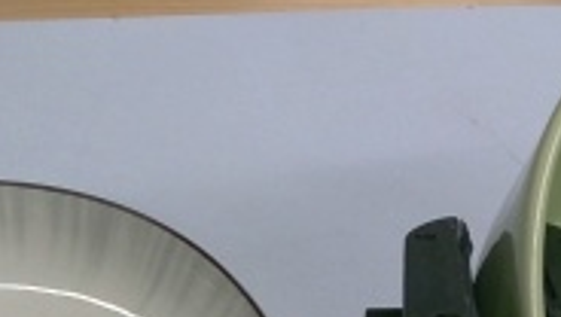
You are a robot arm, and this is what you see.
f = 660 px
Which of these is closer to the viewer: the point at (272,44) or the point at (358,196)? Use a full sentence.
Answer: The nearer to the camera, of the point at (272,44) and the point at (358,196), is the point at (358,196).
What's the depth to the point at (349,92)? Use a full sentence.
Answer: In camera coordinates, the point at (349,92) has a depth of 324 mm.
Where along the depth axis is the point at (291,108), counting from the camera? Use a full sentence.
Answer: From where the picture was taken, the point at (291,108) is about 312 mm away.
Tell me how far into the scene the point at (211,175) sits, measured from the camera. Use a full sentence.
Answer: The point at (211,175) sits 277 mm from the camera.
